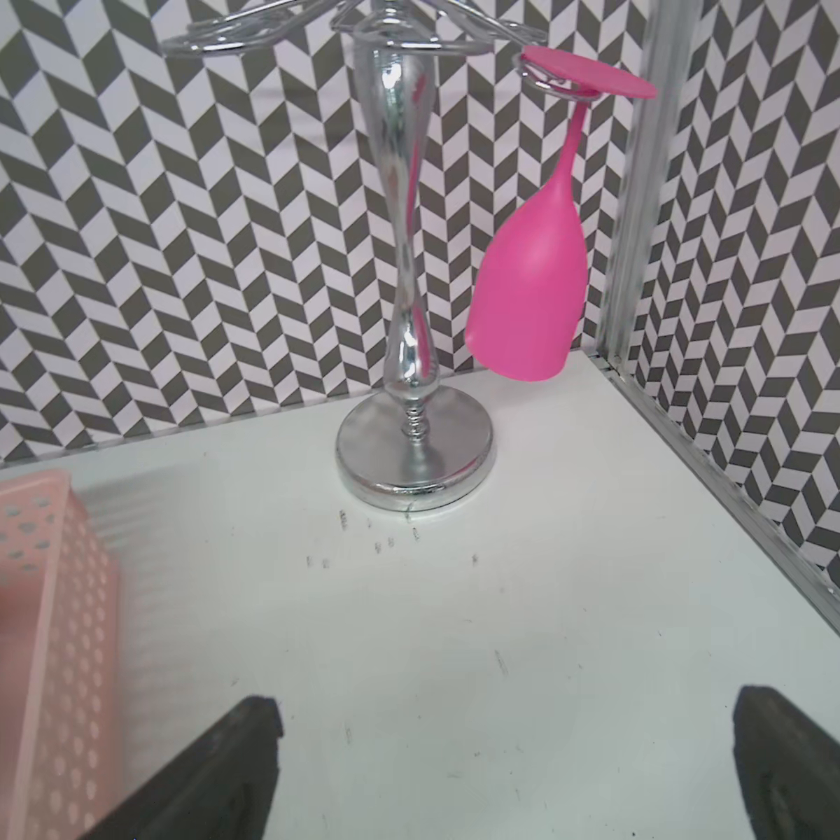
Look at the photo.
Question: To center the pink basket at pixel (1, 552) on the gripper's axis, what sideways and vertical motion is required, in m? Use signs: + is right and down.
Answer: [-0.304, 0.104]

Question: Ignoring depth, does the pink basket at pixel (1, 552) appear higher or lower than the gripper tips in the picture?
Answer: higher

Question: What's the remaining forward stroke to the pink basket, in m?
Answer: 0.170

